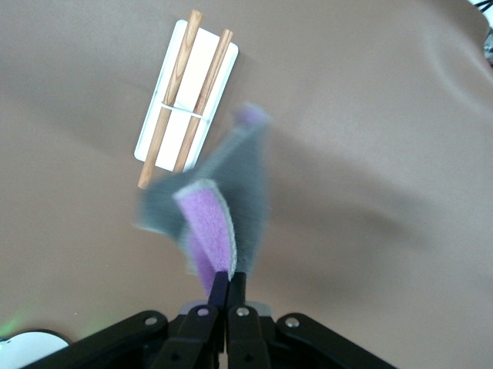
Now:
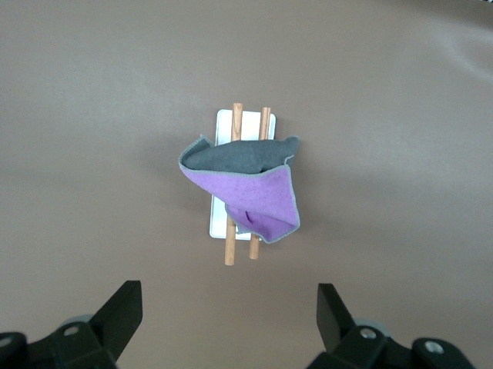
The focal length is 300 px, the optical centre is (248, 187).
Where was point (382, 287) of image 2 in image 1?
[291, 252]
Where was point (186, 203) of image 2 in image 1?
[115, 113]
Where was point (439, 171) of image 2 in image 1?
[376, 160]
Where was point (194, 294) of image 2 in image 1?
[102, 212]
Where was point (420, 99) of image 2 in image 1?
[384, 84]
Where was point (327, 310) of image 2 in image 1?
on the gripper
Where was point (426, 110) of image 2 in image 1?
[385, 97]
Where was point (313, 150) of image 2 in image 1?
[266, 100]
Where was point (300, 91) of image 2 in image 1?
[272, 32]
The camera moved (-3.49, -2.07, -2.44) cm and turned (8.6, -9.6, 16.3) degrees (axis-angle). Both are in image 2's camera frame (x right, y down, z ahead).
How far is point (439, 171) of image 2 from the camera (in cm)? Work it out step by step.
In image 1: (376, 160)
Lens distortion: small
Corrected for the turn = (376, 160) rotated by (-8.6, 9.6, -16.3) degrees = (430, 159)
Parallax in y = 159 - 171 = -12 px
Pixels from centre = 159 - 187 = -28 px
Depth = (focal length * move down - pixels from centre * move ahead) / parallax = (300 * (-2.07) - (-28) * (-2.44)) / (-12) = (-621 - 68.32) / (-12) = -689.32 / (-12) = 57.4 cm
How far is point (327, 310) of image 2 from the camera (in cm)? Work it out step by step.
In image 1: it moves with the camera, so can't triangulate
Depth ~ 13.0 cm
